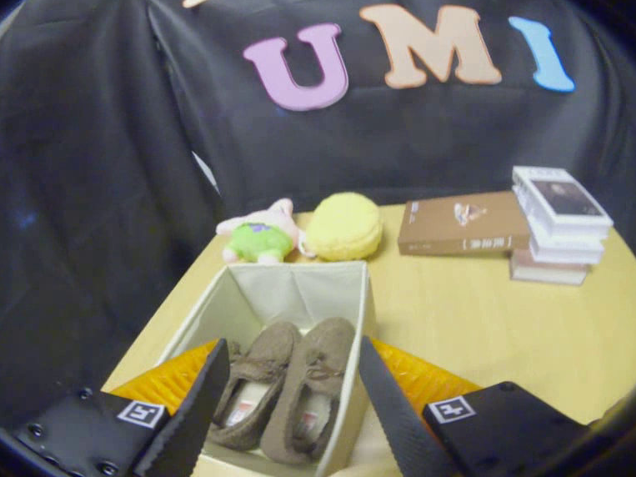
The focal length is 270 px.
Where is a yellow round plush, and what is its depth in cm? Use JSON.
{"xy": [343, 231], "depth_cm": 52.8}
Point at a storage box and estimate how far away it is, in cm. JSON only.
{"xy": [257, 293], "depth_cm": 40.7}
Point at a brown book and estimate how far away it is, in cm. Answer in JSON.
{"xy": [468, 224], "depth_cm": 48.1}
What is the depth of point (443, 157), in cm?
72.1
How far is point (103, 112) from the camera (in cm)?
53.2
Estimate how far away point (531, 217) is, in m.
0.417
